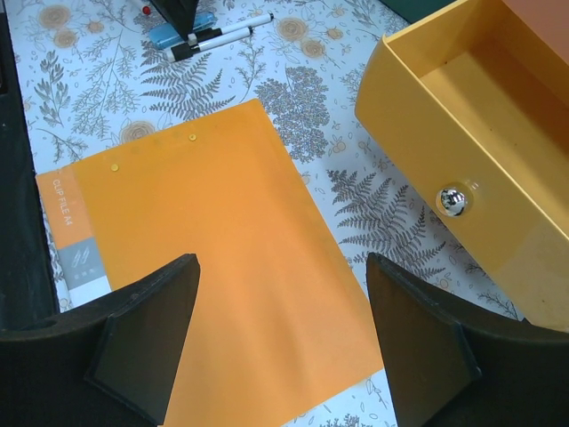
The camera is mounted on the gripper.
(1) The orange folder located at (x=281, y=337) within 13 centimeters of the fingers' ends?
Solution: No
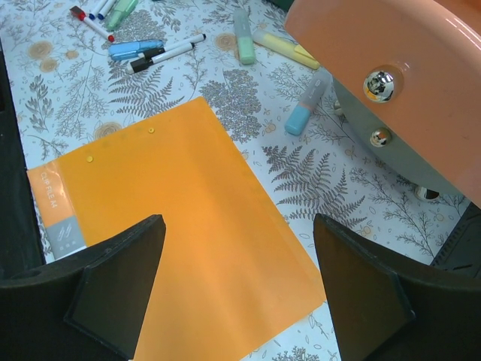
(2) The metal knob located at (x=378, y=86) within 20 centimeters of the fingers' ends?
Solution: Yes
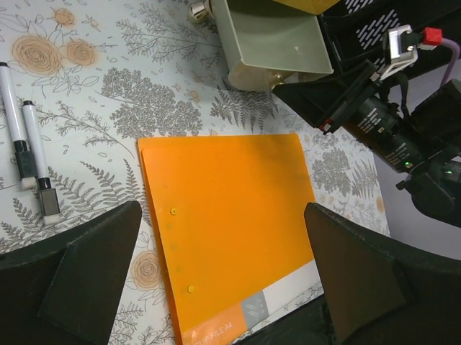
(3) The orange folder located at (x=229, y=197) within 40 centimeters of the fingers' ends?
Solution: Yes
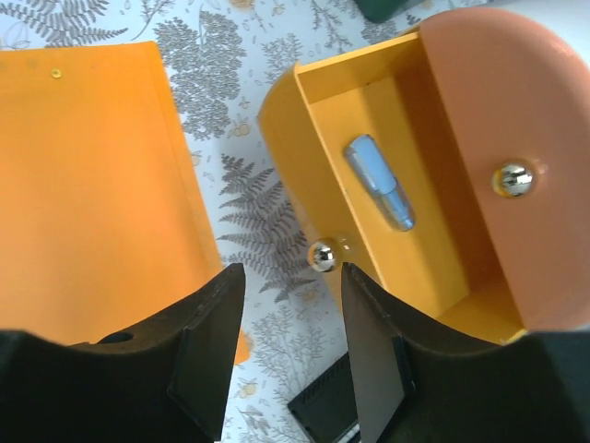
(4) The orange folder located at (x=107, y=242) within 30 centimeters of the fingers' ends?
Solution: Yes
